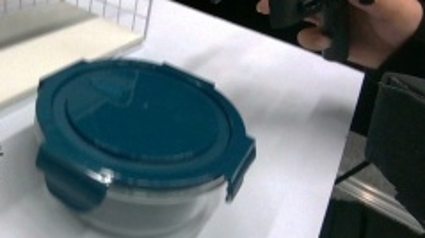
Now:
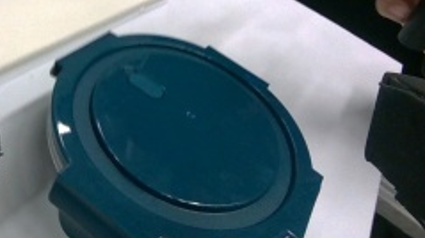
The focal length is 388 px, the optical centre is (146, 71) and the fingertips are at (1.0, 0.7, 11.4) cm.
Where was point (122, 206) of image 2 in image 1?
[87, 163]
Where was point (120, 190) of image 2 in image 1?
[86, 154]
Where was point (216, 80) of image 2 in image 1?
[167, 84]
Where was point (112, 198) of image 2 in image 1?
[80, 158]
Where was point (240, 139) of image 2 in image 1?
[185, 118]
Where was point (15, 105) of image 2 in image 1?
[15, 129]
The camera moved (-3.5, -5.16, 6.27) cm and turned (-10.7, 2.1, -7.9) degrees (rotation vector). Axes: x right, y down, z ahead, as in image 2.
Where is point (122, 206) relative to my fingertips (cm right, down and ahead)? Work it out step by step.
In image 1: (87, 163)
Lens distortion: small
With the camera's turn undone = (87, 163) rotated by (10.7, -2.1, 7.9) degrees = (67, 80)
Shift in y = 80 − 206 = -126 px
Pixels from centre = 80 − 71 = 9 px
Depth = (focal length × move down − pixels from centre × move ahead) / shift = (388 × (-5.16) − 9 × 6.27) / (-126) = (-2002.08 − 56.43) / (-126) = -2058.51 / (-126) = 16.3 cm
Right of the camera = (x − centre x) × depth / focal length = (122 − 146) × 16.3 / 388 = -1.0 cm
Down from the camera = (y − centre y) × depth / focal length = (206 − 71) × 16.3 / 388 = 5.7 cm
Offset = (right, down, depth) − fingertips = (-1.0, 5.7, 16.3) − (1.0, 0.7, 11.4) = (-2.0, 5.0, 4.9) cm
Would the fingertips close on that exact spot? no
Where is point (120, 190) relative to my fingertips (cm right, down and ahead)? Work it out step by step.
In image 1: (86, 154)
Lens distortion: small
With the camera's turn undone = (86, 154) rotated by (10.7, -2.1, 7.9) degrees = (67, 71)
Shift in y = 71 − 190 = -119 px
Pixels from centre = 71 − 71 = 0 px
Depth = (focal length × move down − pixels from centre × move ahead) / shift = (388 × (-5.16) − 0 × 6.27) / (-119) = (-2002.08 − 0) / (-119) = -2002.08 / (-119) = 16.8 cm
Right of the camera = (x − centre x) × depth / focal length = (120 − 146) × 16.8 / 388 = -1.1 cm
Down from the camera = (y − centre y) × depth / focal length = (190 − 71) × 16.8 / 388 = 5.2 cm
Offset = (right, down, depth) − fingertips = (-1.1, 5.2, 16.8) − (1.0, 0.7, 11.4) = (-2.1, 4.5, 5.4) cm
Would the fingertips close on that exact spot? no
